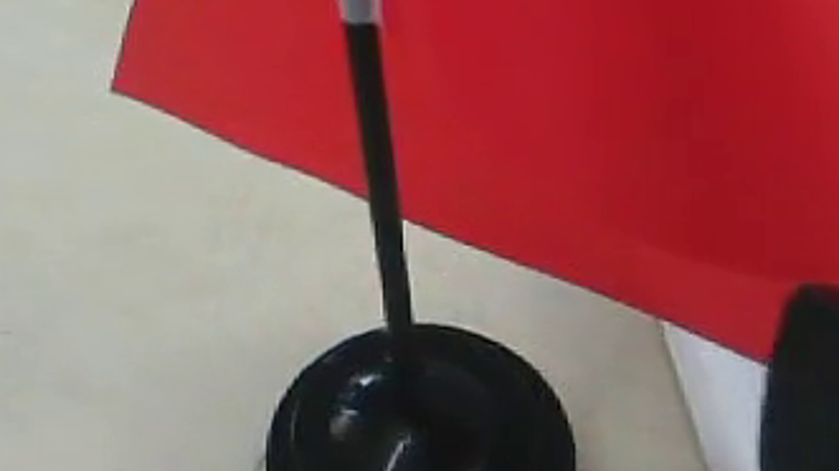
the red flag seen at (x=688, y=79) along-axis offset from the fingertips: 2.3 inches.
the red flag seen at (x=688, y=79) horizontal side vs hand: Right.
